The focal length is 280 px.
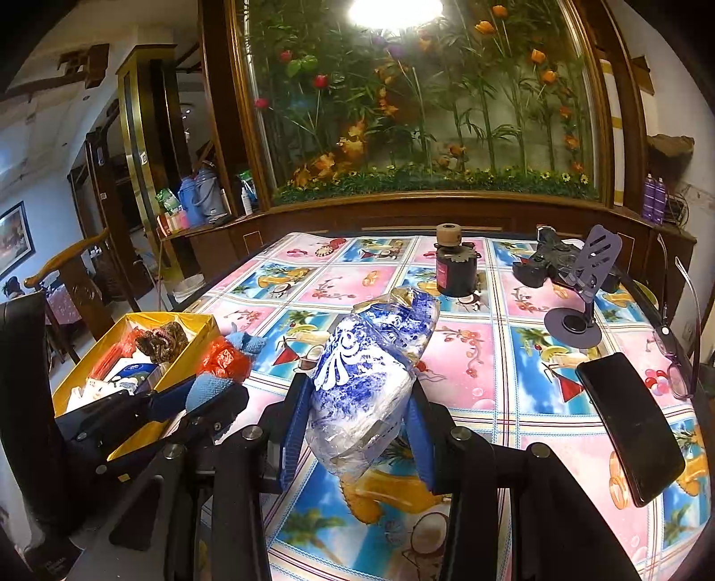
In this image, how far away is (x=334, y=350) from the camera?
0.12 metres

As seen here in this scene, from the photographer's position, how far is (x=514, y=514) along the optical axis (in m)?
0.05

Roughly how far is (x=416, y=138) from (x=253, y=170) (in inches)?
35.36

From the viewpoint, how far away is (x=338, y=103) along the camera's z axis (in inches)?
41.71

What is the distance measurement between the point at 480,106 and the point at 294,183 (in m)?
1.06

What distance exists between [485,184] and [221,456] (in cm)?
130.9

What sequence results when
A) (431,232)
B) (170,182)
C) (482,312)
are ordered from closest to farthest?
(482,312)
(431,232)
(170,182)

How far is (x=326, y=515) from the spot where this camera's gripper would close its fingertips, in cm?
10.9

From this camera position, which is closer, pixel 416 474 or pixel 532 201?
pixel 416 474

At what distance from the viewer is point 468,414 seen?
0.20 meters

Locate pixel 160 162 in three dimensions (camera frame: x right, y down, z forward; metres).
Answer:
(-1.532, -1.164, 1.552)

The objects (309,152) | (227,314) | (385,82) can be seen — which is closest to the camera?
(227,314)

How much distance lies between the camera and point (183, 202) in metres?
1.48

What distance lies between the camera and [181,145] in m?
1.65

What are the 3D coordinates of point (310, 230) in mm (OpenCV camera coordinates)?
(-228, -421, 1416)

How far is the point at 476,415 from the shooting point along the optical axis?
0.20 metres

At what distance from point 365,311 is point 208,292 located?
45.8cm

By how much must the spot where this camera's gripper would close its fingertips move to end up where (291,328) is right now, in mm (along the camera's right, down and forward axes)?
(-82, -11, 228)

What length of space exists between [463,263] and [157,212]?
2260 millimetres

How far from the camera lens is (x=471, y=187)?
3.503ft

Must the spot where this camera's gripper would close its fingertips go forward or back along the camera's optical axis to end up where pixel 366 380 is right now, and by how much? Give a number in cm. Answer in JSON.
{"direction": "back", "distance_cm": 2.6}

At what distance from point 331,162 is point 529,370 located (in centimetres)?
131.0

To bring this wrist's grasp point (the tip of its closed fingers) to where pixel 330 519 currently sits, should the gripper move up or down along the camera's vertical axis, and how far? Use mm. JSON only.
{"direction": "down", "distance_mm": 107}

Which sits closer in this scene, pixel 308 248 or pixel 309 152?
pixel 308 248

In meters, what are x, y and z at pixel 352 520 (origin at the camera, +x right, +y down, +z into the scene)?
(0.000, 0.142, 0.144)

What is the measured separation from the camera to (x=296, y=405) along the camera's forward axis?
0.313 ft

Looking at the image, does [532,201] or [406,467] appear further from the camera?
[532,201]
